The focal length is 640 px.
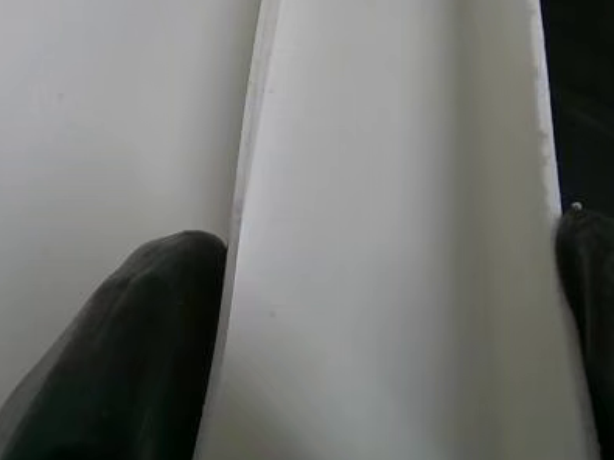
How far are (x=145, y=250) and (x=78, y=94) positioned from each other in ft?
0.317

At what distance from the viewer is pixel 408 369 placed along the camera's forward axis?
0.095 metres

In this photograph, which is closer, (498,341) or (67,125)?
(498,341)

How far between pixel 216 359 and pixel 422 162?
60 mm

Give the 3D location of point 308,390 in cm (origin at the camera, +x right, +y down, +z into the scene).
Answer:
(0.0, 2.2, 8.9)

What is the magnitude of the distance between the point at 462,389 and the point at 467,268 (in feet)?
0.074

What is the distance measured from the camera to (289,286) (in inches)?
3.78

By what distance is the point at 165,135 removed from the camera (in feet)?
0.477

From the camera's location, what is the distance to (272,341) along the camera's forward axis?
89mm

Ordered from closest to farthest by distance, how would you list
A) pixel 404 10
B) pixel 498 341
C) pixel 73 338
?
pixel 73 338 → pixel 498 341 → pixel 404 10

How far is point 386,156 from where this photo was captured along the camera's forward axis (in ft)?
0.394

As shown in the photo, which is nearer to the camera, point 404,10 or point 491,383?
point 491,383

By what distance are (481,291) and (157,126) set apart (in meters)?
0.084

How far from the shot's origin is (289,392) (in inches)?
3.44

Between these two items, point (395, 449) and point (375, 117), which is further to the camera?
point (375, 117)

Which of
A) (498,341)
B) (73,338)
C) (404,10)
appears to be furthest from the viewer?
(404,10)

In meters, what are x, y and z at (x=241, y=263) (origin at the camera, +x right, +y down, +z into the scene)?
(-0.010, 0.005, 0.096)

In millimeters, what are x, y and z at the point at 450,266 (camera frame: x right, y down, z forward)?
(24, 6, 107)

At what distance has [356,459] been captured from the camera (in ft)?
0.282

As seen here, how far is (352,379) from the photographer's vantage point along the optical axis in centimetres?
9.2

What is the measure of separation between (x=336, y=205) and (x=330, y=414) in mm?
37

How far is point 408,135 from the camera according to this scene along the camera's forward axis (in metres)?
0.125

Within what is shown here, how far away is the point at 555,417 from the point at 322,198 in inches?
2.06
